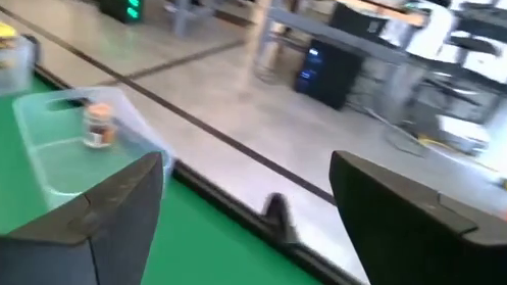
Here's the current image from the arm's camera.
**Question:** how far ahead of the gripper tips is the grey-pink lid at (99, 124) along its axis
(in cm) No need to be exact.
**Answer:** Still 33 cm.

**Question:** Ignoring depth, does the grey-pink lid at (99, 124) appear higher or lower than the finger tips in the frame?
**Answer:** In the frame, the grey-pink lid at (99, 124) appears higher than the finger tips.

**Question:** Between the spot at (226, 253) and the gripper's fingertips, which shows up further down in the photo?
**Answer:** The spot at (226, 253) is further down in the photo.

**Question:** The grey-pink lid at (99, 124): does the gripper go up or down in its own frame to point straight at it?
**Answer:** Go down.

